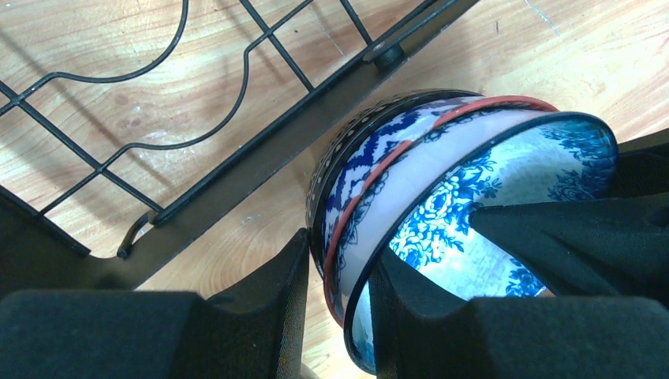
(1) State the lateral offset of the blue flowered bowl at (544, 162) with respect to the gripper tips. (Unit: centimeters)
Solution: 9 right
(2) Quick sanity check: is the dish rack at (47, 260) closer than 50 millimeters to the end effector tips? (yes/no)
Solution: no
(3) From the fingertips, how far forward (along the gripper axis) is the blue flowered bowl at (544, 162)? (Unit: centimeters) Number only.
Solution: 2
